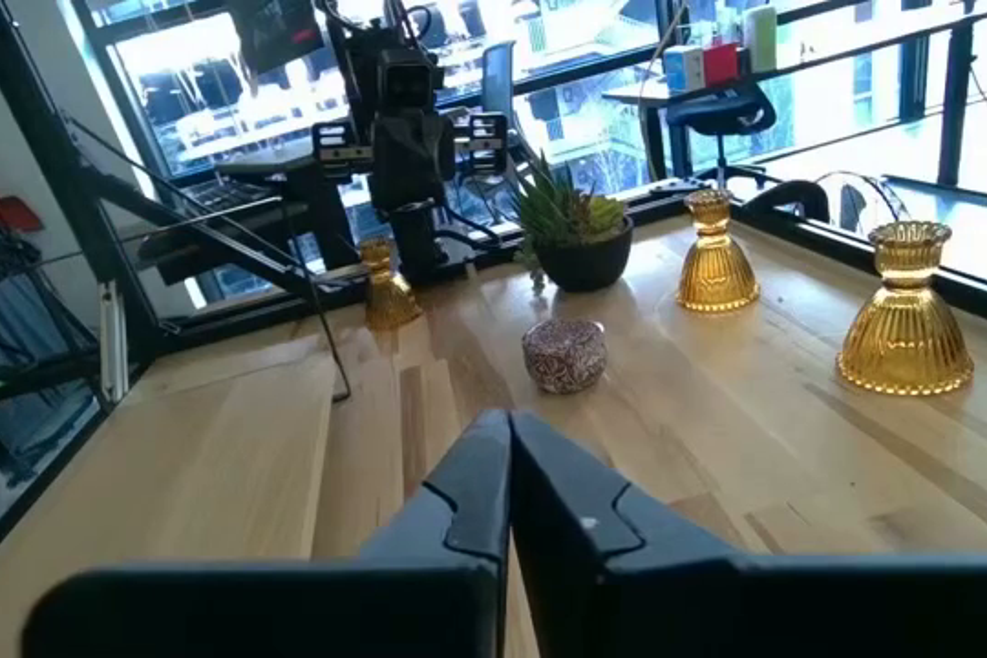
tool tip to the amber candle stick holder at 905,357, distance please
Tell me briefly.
About 35.0 centimeters from the amber candle stick holder at 905,357.
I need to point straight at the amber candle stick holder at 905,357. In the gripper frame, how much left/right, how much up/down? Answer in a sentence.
Aligning the claw with the amber candle stick holder at 905,357 in the gripper's frame takes 25.5 centimeters to the right and 8.2 centimeters down.
